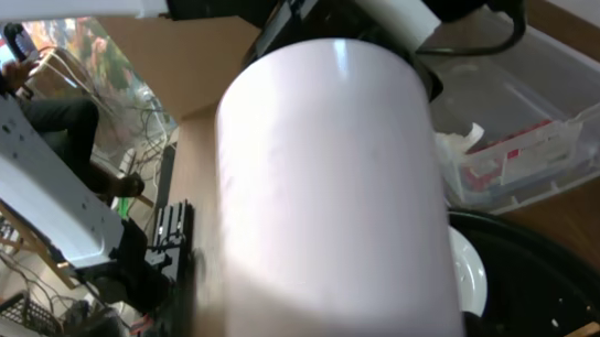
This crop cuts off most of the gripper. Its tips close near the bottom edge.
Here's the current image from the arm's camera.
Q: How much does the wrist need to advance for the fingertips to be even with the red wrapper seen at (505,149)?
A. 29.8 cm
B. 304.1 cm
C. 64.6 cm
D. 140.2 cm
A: A.
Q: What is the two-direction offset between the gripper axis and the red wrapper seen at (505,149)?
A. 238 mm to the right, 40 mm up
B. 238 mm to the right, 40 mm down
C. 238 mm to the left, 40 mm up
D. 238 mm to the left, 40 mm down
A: B.
